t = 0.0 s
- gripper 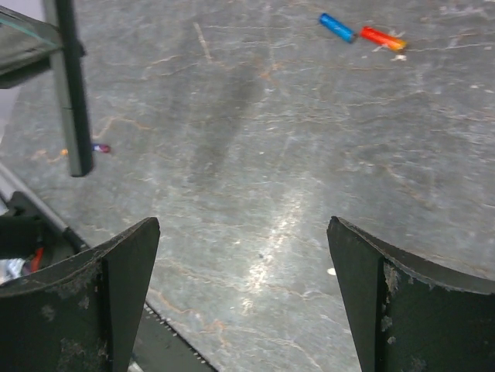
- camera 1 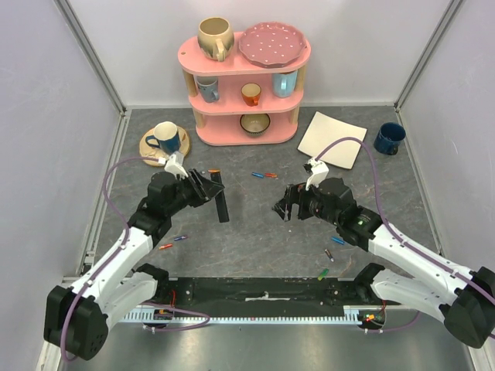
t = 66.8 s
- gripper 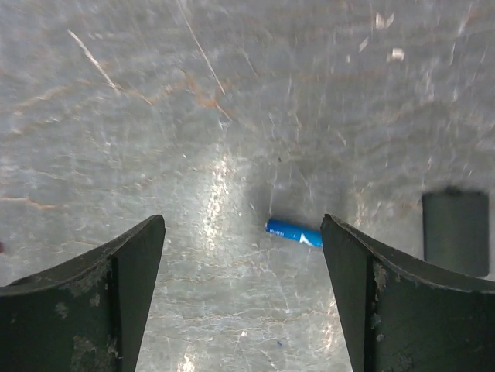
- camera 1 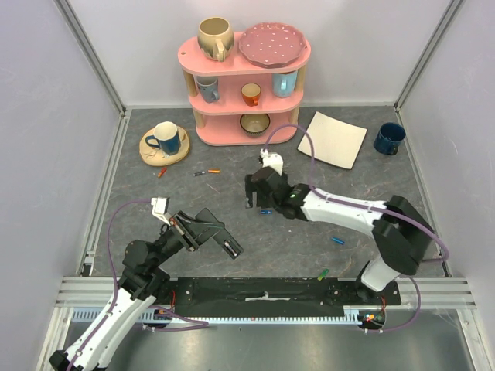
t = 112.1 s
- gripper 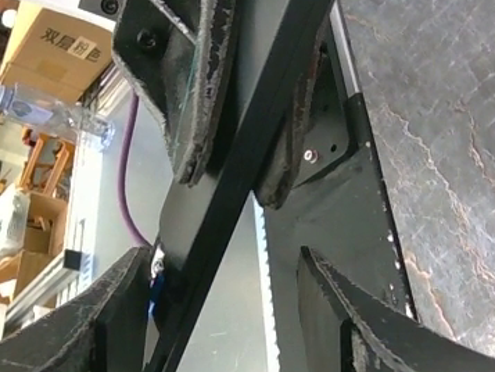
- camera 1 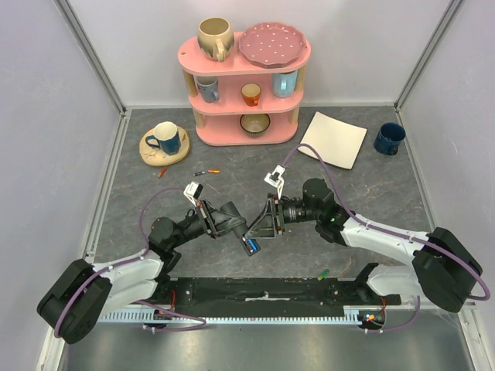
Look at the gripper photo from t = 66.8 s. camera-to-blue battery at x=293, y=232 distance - 218 millimeters.
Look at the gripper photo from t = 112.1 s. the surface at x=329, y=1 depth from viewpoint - 110 millimeters.
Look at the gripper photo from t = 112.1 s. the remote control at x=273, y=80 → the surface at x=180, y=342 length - 71 millimeters.
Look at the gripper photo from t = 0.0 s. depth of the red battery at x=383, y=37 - 273 millimeters.
